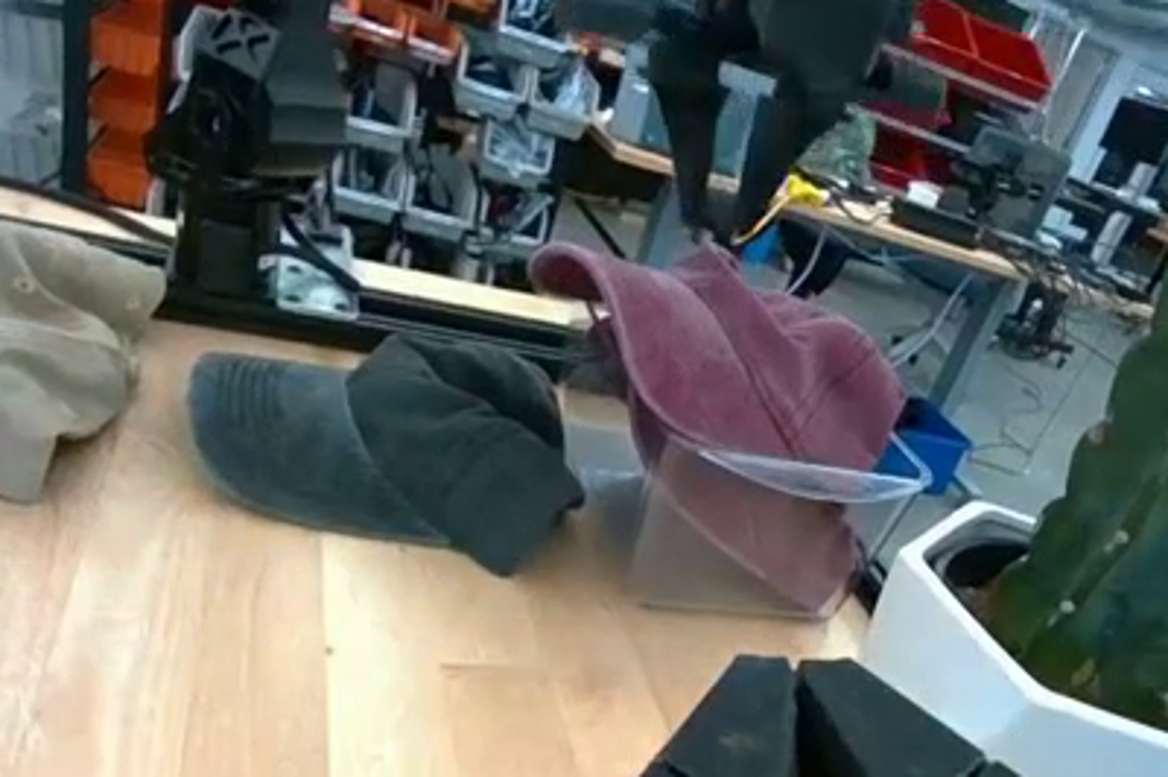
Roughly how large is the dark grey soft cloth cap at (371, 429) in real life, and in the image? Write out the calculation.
Real span ≈ 18.8 cm
Endpoints: (192, 385), (574, 480)
Span in the image = √((574 - 192)² + (480 - 385)²) = 394 px
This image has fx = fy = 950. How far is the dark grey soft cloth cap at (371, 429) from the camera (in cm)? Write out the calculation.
Depth = focal length × real span / span in the image = 950 × 18.8 / 394 = 45.3 cm
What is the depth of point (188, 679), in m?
0.342
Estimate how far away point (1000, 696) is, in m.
0.270
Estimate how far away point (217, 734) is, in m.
0.326
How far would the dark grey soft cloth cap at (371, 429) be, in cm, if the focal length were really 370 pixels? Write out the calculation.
Depth = focal length × real span / span in the image = 370 × 18.8 / 394 = 17.7 cm
